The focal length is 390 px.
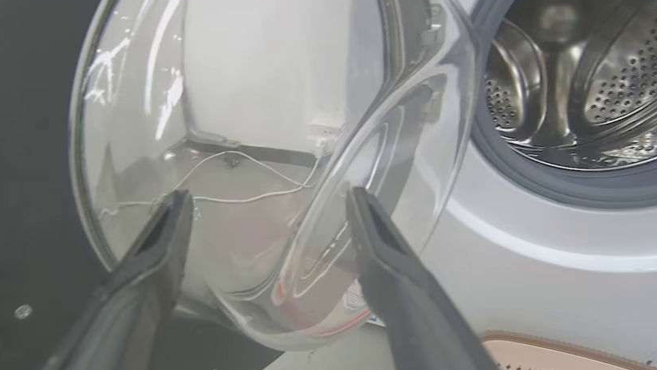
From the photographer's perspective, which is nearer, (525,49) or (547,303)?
(547,303)

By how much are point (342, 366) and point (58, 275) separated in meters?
0.589

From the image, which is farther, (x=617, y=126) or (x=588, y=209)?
(x=617, y=126)

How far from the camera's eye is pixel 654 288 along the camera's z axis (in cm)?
53.4

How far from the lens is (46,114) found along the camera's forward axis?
0.139 metres

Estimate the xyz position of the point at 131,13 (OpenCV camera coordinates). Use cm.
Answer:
(-8.2, -7.1, 15.2)

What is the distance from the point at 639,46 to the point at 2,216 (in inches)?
36.28

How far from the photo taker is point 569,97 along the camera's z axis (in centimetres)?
82.1

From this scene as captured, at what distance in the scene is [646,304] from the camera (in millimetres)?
547

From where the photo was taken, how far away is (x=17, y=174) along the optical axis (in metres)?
0.137

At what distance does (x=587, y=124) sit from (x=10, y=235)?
95.0 cm

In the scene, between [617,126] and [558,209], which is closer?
[558,209]

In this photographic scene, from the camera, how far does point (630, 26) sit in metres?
0.720

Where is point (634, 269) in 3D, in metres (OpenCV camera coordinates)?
(0.378, 0.105, 0.530)

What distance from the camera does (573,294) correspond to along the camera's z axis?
570 mm

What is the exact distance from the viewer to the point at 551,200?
53.7cm

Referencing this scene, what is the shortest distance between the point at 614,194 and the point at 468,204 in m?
0.165

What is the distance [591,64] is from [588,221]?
0.390 metres

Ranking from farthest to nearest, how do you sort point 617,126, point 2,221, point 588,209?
point 617,126 > point 588,209 > point 2,221

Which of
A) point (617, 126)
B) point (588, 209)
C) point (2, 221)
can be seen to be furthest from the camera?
point (617, 126)

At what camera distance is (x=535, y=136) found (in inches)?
34.13

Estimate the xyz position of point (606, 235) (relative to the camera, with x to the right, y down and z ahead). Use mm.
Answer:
(346, 64, 535)

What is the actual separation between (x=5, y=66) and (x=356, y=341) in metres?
0.687
